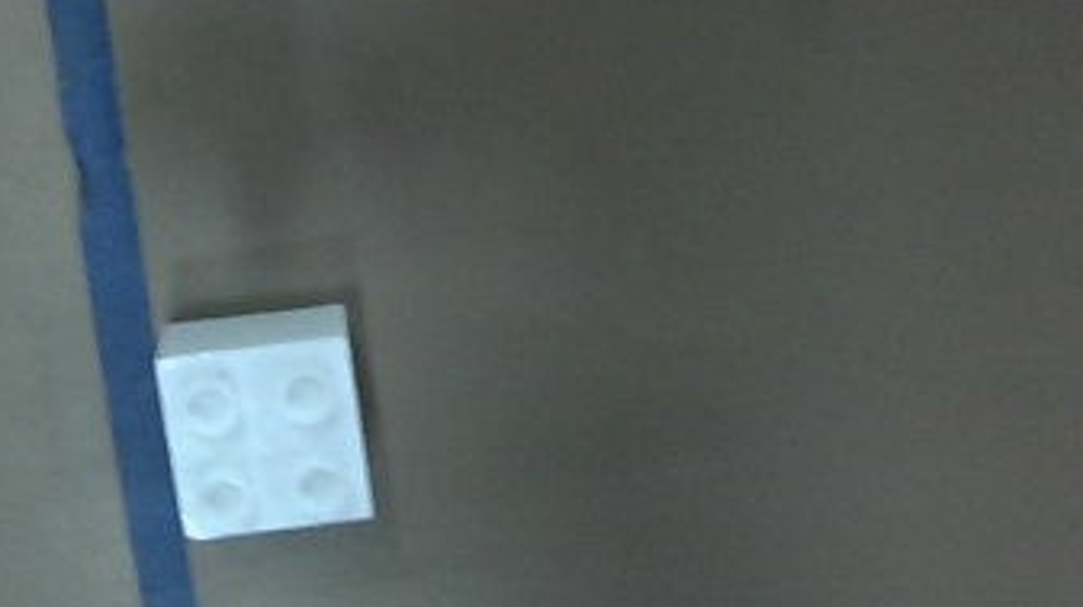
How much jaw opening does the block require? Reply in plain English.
Best guess: 1.3 inches.

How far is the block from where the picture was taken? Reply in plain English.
The depth is 9.6 inches.

